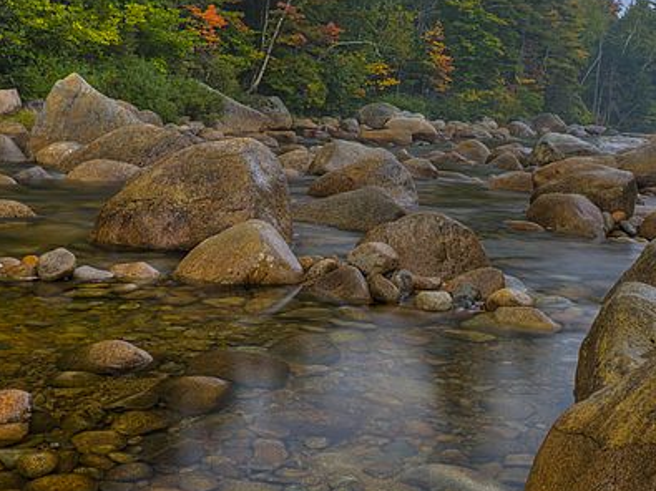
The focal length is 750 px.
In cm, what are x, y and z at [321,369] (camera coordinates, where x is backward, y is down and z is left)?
(-482, 79, 2)

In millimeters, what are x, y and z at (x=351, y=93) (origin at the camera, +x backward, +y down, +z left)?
(-33215, -6678, -1151)

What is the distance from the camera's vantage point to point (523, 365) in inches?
197

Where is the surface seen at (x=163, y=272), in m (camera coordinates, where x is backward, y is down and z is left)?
(-7.02, 0.25, 1.44)

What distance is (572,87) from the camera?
53.8 meters

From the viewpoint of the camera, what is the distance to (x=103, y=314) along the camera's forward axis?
5749mm

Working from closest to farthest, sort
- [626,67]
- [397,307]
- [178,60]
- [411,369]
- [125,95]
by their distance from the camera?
[411,369]
[397,307]
[125,95]
[178,60]
[626,67]

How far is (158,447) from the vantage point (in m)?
3.68

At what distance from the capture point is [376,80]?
37.3 m

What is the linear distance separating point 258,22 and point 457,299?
87.2ft

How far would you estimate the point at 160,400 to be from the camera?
13.8ft

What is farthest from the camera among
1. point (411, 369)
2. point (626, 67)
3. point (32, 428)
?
point (626, 67)

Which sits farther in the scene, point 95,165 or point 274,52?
point 274,52

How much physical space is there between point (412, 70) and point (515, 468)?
39.0m

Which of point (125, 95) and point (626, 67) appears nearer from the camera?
point (125, 95)

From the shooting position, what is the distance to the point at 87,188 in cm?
1253

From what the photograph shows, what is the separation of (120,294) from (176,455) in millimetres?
2898

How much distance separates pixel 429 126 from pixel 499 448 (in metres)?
27.8

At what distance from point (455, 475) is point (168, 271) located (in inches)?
170

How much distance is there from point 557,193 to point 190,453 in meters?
9.30

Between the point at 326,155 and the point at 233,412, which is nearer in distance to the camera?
the point at 233,412

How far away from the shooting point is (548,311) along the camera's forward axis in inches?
257

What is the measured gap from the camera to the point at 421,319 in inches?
237
